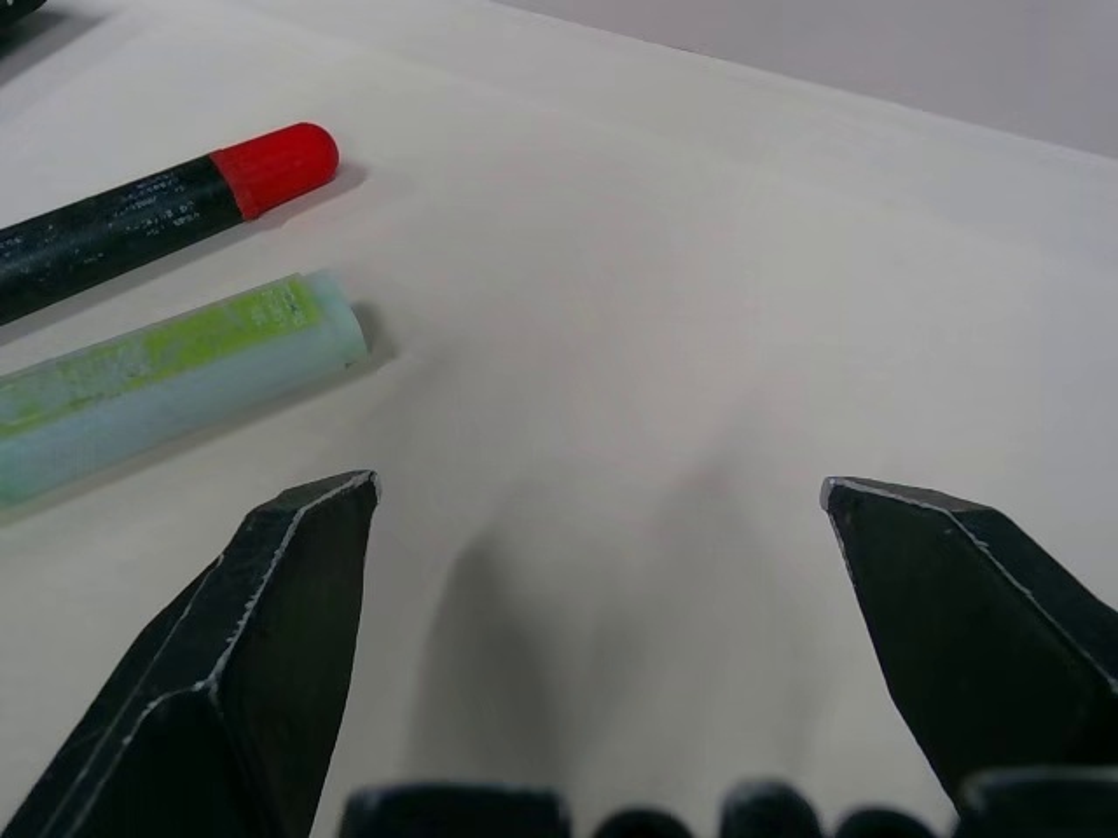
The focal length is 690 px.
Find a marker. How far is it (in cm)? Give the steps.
Location: (63, 252)
Edge pixels: (145, 178), (175, 251)
Size in pixels = √((175 - 145)² + (251 - 178)²) = 79 px
Actual size ≈ 1.8 cm
Depth = focal length × actual size / size in pixels = 690 × 1.8 / 79 = 15.7 cm
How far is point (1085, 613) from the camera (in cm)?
6.2
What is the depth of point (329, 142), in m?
0.187
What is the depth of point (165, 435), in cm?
13.8
